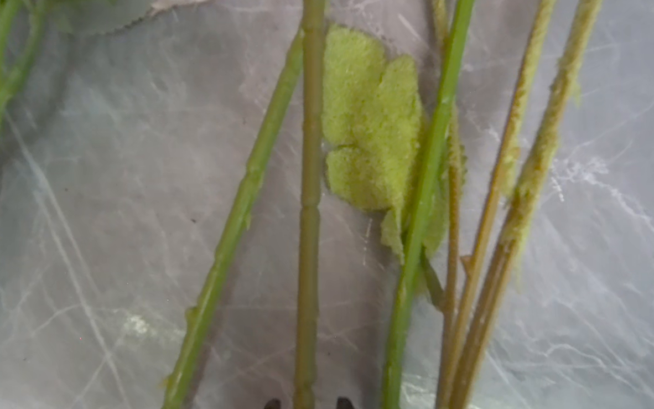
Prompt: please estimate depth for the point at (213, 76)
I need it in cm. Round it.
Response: 11 cm

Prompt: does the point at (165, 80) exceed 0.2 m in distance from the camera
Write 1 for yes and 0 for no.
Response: 0

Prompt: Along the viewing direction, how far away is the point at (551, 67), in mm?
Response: 119 mm

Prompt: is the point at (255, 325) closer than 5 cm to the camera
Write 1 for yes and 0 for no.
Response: 0

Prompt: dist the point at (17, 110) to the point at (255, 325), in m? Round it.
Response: 0.09 m

